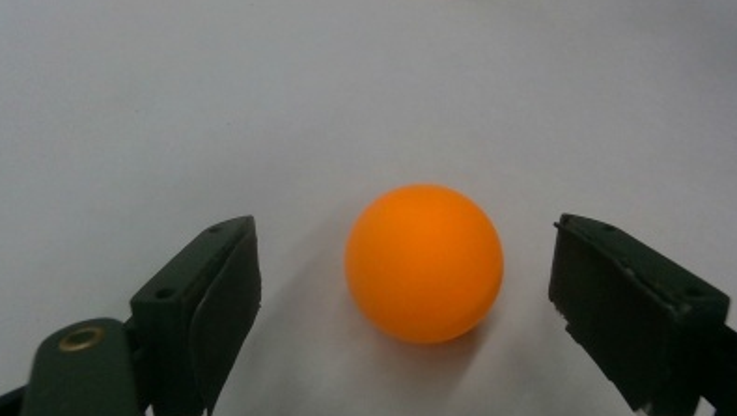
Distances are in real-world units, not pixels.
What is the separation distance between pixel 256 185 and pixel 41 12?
5.82 inches

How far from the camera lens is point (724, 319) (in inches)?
2.41

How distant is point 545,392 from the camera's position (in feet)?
0.36

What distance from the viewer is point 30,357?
0.336 feet

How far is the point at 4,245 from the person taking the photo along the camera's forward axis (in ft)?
0.39

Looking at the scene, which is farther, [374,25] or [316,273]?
[374,25]

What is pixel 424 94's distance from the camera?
17.8cm

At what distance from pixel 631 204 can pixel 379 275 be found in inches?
4.55

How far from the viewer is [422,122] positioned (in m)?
0.17

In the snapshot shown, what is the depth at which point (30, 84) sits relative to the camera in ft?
0.52

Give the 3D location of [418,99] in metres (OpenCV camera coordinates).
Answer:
(0.022, -0.047, 0.176)

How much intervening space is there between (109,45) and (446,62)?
0.15 m

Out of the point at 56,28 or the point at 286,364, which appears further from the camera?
the point at 56,28

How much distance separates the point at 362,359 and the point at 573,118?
0.14 meters

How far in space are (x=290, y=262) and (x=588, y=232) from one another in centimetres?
8.2

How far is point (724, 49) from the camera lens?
0.735ft

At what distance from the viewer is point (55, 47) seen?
174 millimetres

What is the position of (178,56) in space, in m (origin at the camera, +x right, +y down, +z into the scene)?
(-0.084, -0.067, 0.178)

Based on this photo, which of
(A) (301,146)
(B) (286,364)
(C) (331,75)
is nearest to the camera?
(B) (286,364)

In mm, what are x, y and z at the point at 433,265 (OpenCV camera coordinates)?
(14, 13, 88)

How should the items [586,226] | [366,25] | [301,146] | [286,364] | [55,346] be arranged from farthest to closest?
[366,25]
[301,146]
[286,364]
[586,226]
[55,346]

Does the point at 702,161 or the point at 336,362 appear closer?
the point at 336,362

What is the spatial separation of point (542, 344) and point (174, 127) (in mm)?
147
